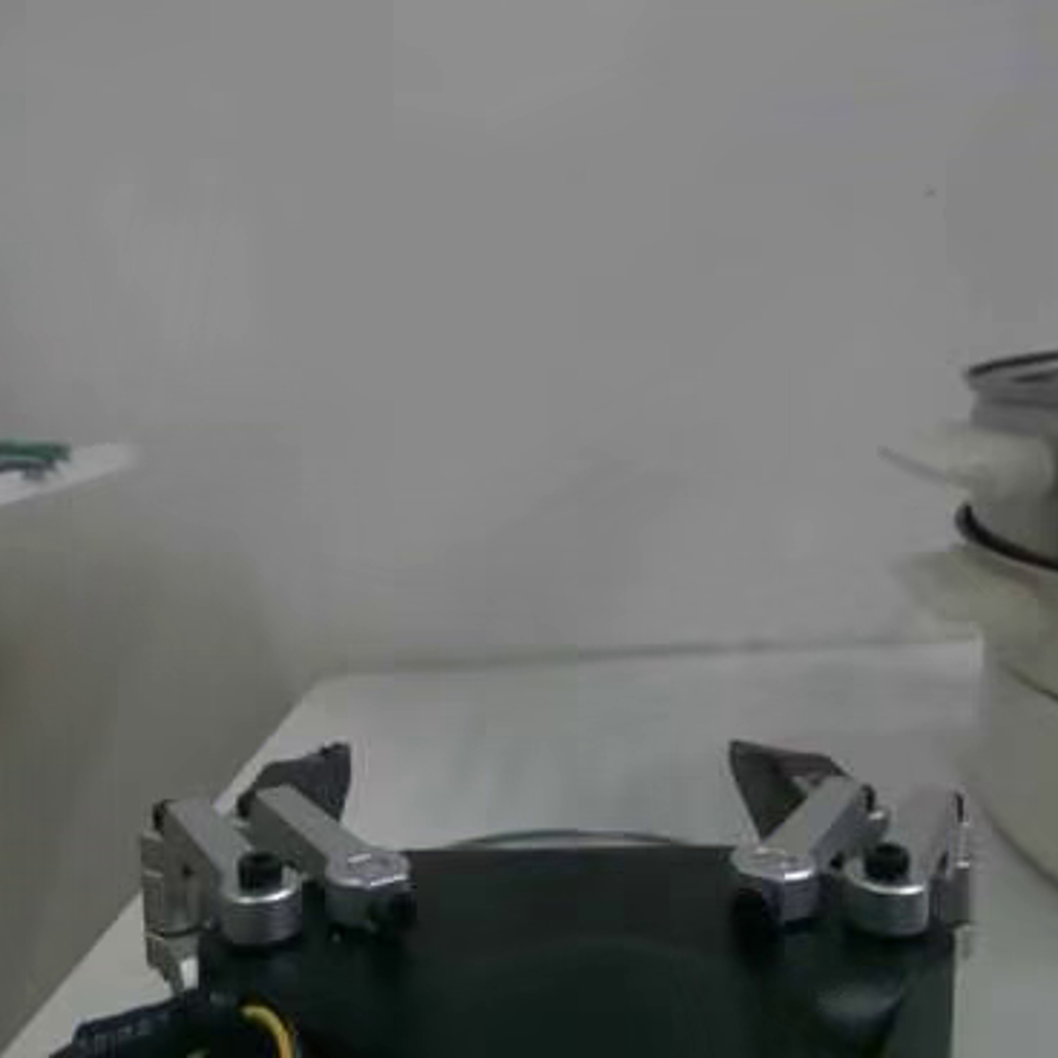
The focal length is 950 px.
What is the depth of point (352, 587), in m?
0.771
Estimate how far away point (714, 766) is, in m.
0.551
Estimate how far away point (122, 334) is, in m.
0.754
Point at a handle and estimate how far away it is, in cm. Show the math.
Pixel: (967, 458)
Edges: (891, 442), (1054, 479)
Size in pixels = √((1054 - 891)² + (479 - 442)²) = 167 px
True size ≈ 6.8 cm
Distance = focal length · true size / size in pixels = 950 · 6.8 / 167 = 38.7 cm
